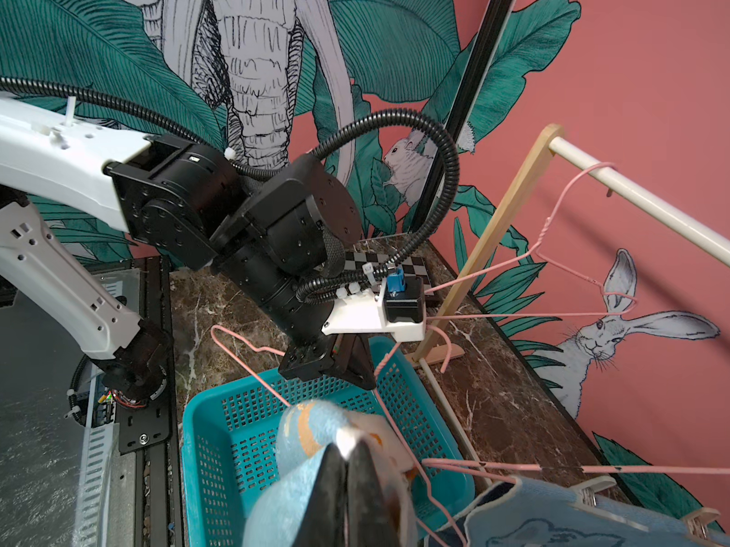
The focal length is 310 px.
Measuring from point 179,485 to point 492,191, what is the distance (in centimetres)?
82.2

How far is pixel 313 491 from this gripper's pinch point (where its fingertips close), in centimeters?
2.5

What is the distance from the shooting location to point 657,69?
0.498 metres

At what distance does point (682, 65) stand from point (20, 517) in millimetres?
1065

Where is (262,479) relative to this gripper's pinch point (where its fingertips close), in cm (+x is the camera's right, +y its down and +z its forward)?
(-15.0, 24.0, 35.6)

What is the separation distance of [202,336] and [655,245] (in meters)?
0.801

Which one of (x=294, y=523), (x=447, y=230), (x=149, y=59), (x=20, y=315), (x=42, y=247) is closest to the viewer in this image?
(x=294, y=523)

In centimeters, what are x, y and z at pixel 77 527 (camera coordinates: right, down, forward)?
(-37.9, 31.2, 36.5)

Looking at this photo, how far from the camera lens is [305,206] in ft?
0.661

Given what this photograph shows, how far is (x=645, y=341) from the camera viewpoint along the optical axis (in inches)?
21.72

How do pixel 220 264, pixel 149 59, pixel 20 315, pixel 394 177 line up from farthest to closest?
pixel 394 177
pixel 20 315
pixel 149 59
pixel 220 264

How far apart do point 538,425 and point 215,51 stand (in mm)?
856

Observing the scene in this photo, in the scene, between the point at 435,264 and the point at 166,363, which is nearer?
the point at 166,363

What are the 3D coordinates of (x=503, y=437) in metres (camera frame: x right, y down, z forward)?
(0.253, 0.282, 0.579)

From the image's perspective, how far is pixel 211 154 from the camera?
0.740 ft

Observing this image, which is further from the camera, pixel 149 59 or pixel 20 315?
pixel 20 315

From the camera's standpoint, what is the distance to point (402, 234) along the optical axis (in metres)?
1.028

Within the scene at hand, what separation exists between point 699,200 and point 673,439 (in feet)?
1.163

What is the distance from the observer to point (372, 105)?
2.249 feet

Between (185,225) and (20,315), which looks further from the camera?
(20,315)

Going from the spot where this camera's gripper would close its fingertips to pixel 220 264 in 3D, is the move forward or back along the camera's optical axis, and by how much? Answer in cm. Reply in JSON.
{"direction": "forward", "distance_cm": 14.5}

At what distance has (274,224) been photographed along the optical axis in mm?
210

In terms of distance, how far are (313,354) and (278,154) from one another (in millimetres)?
517

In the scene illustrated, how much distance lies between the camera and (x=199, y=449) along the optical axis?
1.248 feet

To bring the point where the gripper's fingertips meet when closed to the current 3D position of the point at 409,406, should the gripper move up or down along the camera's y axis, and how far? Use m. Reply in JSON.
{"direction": "down", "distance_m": 0.150}

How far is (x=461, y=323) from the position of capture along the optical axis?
0.750 m

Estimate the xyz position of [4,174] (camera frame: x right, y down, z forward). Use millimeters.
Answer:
(-272, -70, 211)
